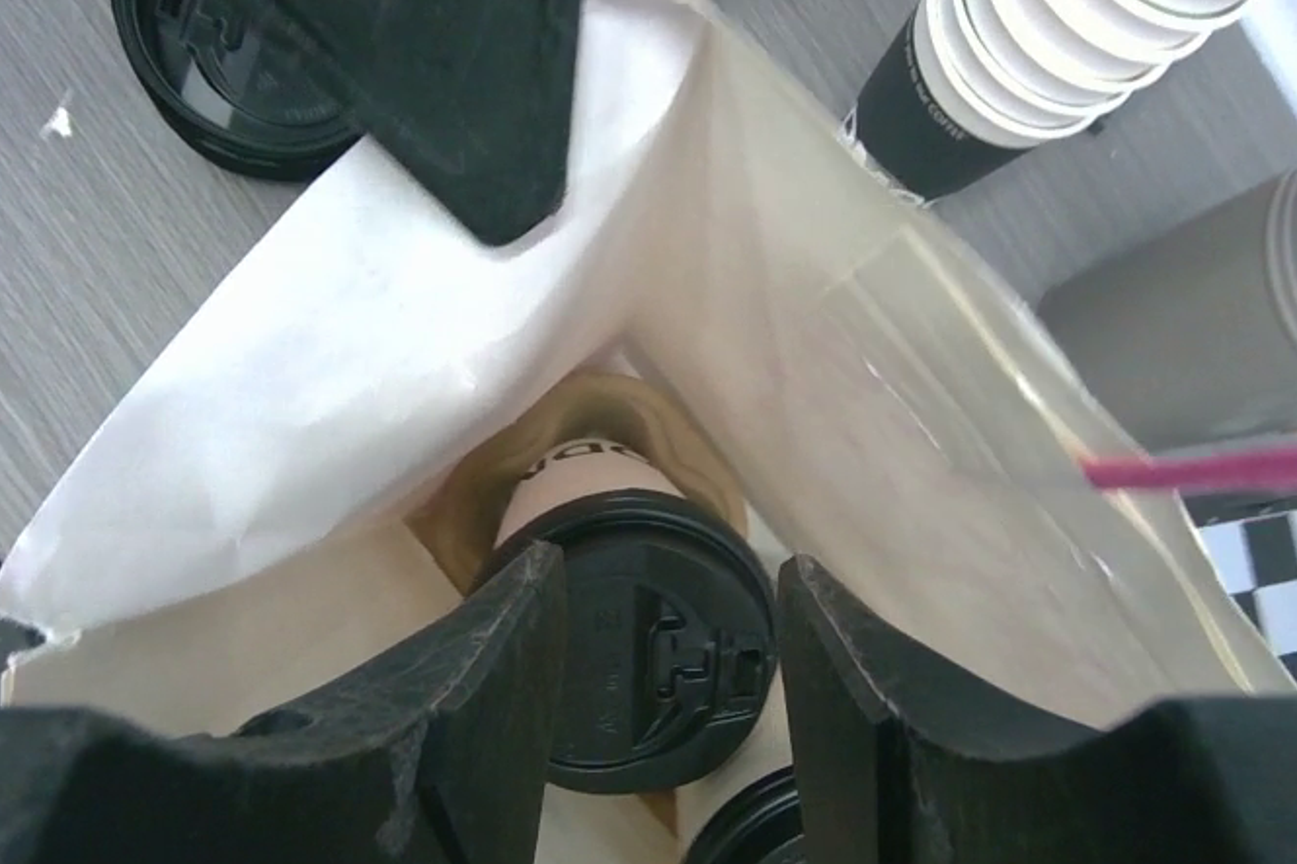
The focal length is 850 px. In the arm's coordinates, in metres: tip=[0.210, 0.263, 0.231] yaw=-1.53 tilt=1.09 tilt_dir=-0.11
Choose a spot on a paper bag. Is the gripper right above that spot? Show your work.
Paper bag: pixel (141, 558)
Going straight down, the gripper lands at: (534, 605)
Offset right in the image ≈ -0.074 m
Offset up in the image ≈ -0.003 m
Image right, in the arm's axes = (cos(yaw), sin(yaw)) = (cos(-1.53), sin(-1.53)) = (0.041, -0.999)
Image up, in the arm's axes = (-sin(yaw), cos(yaw)) = (0.999, 0.041)
Move = offset right · image right + offset up · image up = -0.074 · (0.041, -0.999) + (-0.003) · (0.999, 0.041) = (-0.006, 0.074) m
Goal = tip + move = (0.210, 0.263) + (-0.006, 0.074) = (0.204, 0.337) m
Distance to move = √((-0.006)² + 0.074²) = 0.074 m
Lined up (within 0.02 m)? 0.074 ≥ 0.02, so no
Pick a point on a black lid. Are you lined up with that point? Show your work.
Black lid: pixel (250, 114)
Going straight down, the gripper lands at: (534, 605)
Offset right in the image ≈ -0.114 m
Offset up in the image ≈ 0.175 m
Image right, in the arm's axes = (cos(yaw), sin(yaw)) = (cos(-1.53), sin(-1.53)) = (0.041, -0.999)
Image up, in the arm's axes = (-sin(yaw), cos(yaw)) = (0.999, 0.041)
Move = offset right · image right + offset up · image up = -0.114 · (0.041, -0.999) + 0.175 · (0.999, 0.041) = (0.170, 0.121) m
Goal = tip + move = (0.210, 0.263) + (0.170, 0.121) = (0.380, 0.384) m
Distance to move = √(0.170² + 0.121²) = 0.209 m
Lined up (within 0.02 m)? 0.209 ≥ 0.02, so no
